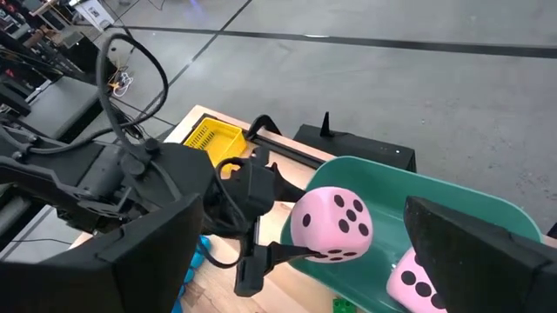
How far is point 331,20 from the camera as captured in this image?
251.5 centimetres

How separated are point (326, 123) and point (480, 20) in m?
1.574

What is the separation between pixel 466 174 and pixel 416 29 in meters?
1.211

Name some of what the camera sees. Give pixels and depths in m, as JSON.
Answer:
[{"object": "yellow tray", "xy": [211, 138], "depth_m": 0.784}]

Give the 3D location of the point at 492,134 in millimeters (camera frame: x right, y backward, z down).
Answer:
(1055, -1381, -115)

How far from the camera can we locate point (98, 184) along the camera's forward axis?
0.283m

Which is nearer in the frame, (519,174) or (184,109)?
(519,174)

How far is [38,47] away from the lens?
3.314 m

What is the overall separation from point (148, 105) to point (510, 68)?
298.1 cm

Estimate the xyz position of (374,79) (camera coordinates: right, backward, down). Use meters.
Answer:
(0.648, -1.899, -0.527)

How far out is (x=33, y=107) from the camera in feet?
3.723

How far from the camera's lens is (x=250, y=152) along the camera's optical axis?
71.0 cm

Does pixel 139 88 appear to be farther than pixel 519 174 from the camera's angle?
Yes

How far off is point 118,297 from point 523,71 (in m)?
2.029

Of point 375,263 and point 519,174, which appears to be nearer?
point 375,263

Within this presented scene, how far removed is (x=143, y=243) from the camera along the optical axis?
0.068 meters

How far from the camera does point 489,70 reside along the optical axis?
1584 millimetres

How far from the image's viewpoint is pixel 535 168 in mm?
1225
